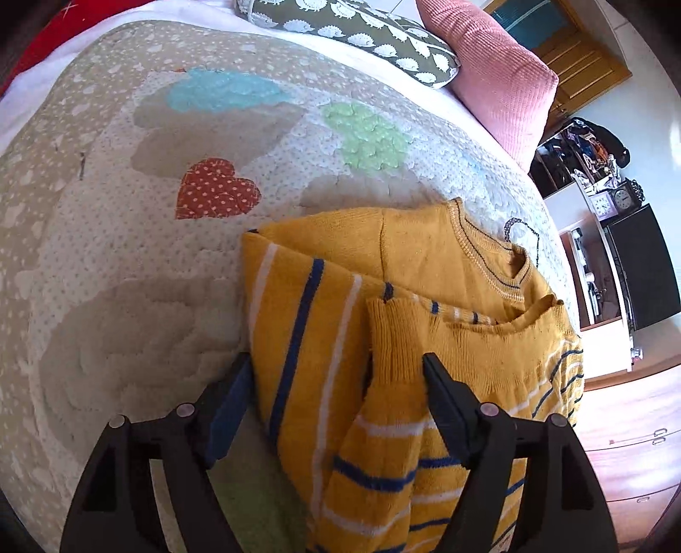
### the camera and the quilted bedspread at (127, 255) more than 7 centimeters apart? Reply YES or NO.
YES

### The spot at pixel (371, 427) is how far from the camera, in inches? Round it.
around 4 inches

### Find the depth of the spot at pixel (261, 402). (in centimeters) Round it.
around 10 centimeters

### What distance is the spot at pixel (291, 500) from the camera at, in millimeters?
around 95 millimeters

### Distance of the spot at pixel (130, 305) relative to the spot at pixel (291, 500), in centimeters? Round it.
around 12 centimeters

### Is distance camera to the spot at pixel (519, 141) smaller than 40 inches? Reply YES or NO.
YES

